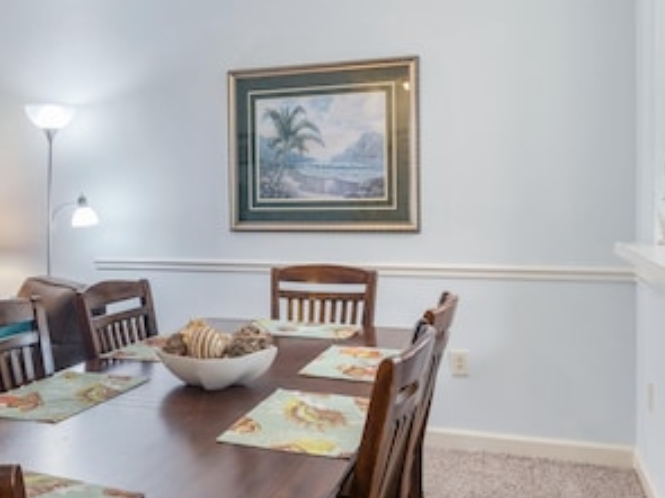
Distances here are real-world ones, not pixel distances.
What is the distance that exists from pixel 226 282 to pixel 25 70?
1.81m

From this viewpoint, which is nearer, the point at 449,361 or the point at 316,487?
the point at 316,487

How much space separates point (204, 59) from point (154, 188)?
77 cm

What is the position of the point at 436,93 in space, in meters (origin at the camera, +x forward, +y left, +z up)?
(3.56, -0.48, 0.75)

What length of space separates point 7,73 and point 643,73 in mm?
3430

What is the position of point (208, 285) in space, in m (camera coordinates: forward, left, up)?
(3.91, 0.69, -0.19)

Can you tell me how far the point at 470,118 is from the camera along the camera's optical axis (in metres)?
3.53

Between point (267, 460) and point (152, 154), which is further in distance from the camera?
point (152, 154)

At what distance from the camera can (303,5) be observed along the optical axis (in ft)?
12.1

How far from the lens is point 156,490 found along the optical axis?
1.21 m

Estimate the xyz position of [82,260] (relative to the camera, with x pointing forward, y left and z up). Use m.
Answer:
(4.13, 1.49, -0.07)

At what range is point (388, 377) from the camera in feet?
4.15

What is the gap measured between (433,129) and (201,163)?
4.08 ft

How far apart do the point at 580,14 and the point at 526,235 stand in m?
1.02

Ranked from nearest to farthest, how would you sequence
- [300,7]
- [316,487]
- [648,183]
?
1. [316,487]
2. [648,183]
3. [300,7]

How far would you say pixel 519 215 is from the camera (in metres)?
3.52

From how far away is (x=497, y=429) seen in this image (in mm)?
3592

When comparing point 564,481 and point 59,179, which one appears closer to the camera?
point 564,481

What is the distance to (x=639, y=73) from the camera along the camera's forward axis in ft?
10.8

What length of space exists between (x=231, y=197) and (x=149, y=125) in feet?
2.11

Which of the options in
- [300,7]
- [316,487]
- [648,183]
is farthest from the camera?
[300,7]

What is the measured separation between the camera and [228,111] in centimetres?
381

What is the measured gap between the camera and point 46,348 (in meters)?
2.02
